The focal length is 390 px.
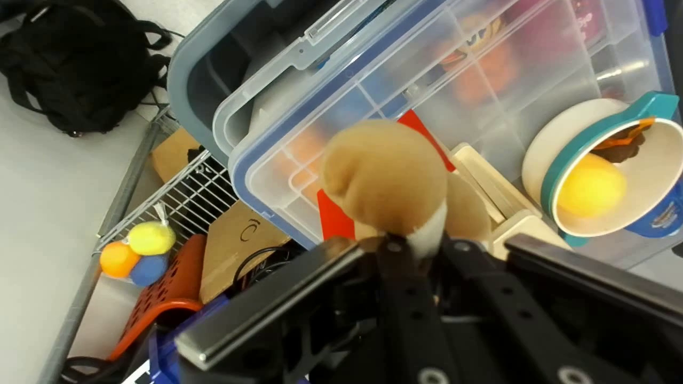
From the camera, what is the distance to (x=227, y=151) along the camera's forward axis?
1.311 feet

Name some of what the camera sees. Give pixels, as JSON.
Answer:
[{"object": "blue-rimmed clear plastic box", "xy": [539, 106]}]

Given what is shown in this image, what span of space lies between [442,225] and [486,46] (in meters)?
0.24

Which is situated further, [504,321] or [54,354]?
[54,354]

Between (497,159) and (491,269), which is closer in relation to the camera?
(491,269)

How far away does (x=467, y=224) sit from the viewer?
0.534 feet

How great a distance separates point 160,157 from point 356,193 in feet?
3.55

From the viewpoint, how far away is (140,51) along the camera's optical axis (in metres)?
1.12

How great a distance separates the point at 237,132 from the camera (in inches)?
15.62

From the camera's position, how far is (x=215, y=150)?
0.41m

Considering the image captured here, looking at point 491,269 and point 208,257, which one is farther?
point 208,257

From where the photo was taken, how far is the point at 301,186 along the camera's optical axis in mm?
364

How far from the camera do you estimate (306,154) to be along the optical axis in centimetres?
34.7

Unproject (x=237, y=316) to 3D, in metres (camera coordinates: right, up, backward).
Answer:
(-0.025, -0.030, -0.094)

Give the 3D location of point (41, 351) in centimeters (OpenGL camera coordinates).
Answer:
(-48.9, -26.1, -64.0)

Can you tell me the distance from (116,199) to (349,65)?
86.4cm

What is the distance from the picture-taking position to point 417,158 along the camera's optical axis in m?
0.15

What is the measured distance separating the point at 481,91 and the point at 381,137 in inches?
9.09
